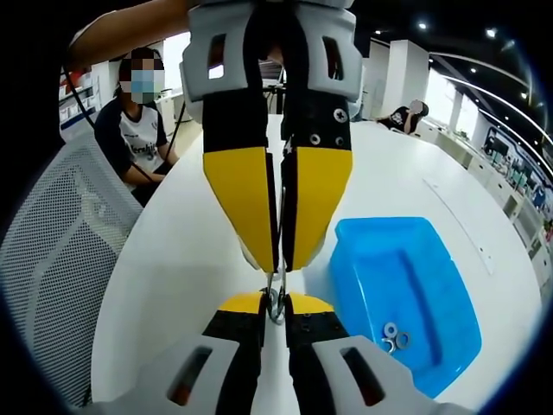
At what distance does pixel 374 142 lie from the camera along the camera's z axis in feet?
1.627

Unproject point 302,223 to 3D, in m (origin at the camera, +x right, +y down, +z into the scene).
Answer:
(0.009, 0.004, 0.064)

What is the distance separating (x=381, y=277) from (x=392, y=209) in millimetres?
135

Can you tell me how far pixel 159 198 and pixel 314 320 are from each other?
0.273m

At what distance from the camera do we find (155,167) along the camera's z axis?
2.282ft

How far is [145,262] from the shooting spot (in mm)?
159

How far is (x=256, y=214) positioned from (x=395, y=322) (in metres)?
0.167

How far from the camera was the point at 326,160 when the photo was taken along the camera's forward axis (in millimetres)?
58

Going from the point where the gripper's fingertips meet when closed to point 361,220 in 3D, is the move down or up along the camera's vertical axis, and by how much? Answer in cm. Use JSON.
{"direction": "up", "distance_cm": 5.4}

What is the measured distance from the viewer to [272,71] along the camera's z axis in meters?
0.662

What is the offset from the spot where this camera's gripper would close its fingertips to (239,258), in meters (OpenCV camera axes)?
(-0.043, -0.014, 0.052)

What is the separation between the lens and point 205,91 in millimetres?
51

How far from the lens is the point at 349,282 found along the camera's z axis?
4.77 inches

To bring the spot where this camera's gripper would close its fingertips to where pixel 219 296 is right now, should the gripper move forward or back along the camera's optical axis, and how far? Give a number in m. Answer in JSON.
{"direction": "forward", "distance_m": 0.019}

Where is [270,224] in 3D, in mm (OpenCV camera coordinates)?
(-3, 4, 63)

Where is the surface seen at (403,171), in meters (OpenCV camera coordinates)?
(0.300, -0.096, 0.358)

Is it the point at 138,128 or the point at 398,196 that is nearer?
the point at 398,196

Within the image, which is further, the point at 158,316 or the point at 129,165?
the point at 129,165

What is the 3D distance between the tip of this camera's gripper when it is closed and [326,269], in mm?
64

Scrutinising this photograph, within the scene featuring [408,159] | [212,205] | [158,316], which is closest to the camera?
[158,316]

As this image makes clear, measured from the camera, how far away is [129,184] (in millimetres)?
570

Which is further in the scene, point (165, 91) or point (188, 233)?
point (165, 91)

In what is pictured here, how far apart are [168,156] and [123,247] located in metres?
0.741

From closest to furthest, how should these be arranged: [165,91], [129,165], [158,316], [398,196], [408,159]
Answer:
[158,316]
[398,196]
[408,159]
[129,165]
[165,91]

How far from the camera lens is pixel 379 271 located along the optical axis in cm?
16.7

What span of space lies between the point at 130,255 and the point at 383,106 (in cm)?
483.3
